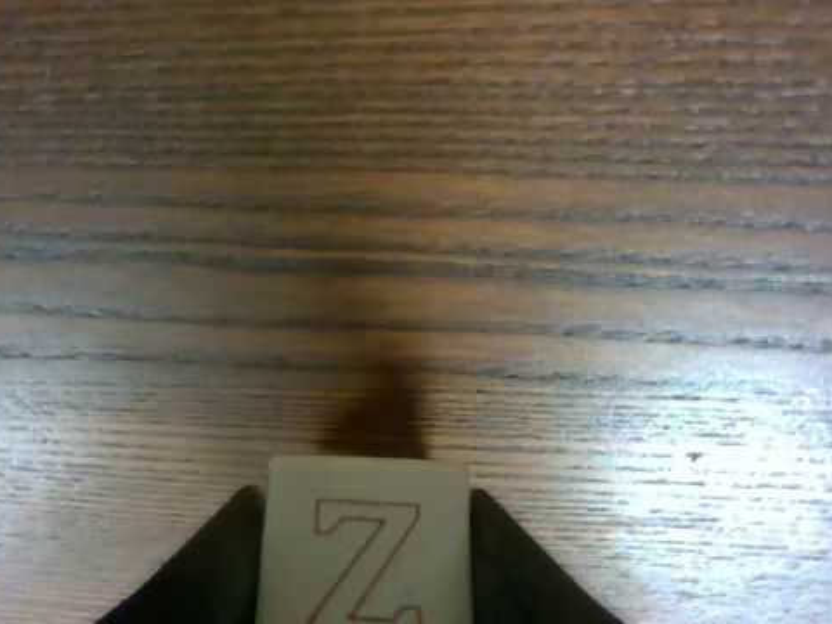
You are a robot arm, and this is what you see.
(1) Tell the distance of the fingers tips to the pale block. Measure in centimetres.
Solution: 1 cm
